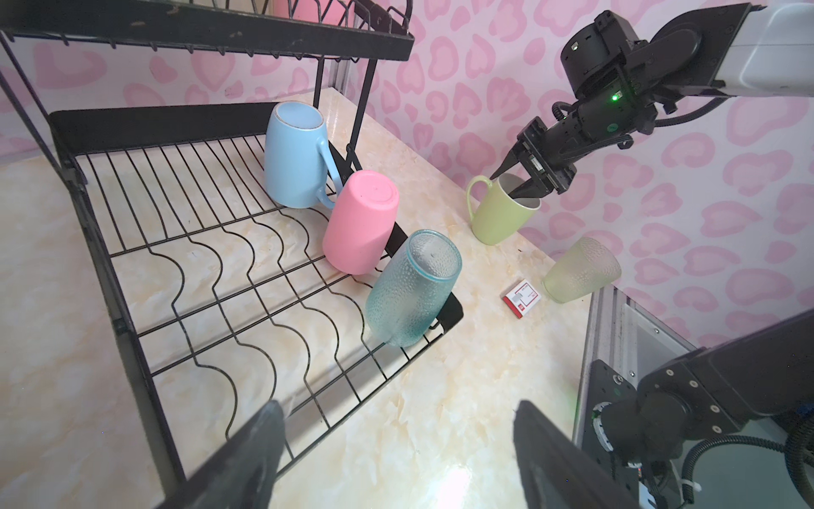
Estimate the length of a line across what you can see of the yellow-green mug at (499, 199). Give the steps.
True size: about 11.5 cm
Endpoints: (471, 225), (522, 180)
Size in pixels = sqrt((522 - 471)^2 + (225 - 180)^2) = 68 px
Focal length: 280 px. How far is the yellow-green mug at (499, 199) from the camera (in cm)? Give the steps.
Depth = focal length * true size / size in pixels = 280 * 11.5 / 68 = 47.4 cm
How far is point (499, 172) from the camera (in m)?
0.452
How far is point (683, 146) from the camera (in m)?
0.448
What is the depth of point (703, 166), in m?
0.447
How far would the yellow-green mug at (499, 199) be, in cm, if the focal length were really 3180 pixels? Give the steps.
Depth = focal length * true size / size in pixels = 3180 * 11.5 / 68 = 537.8 cm
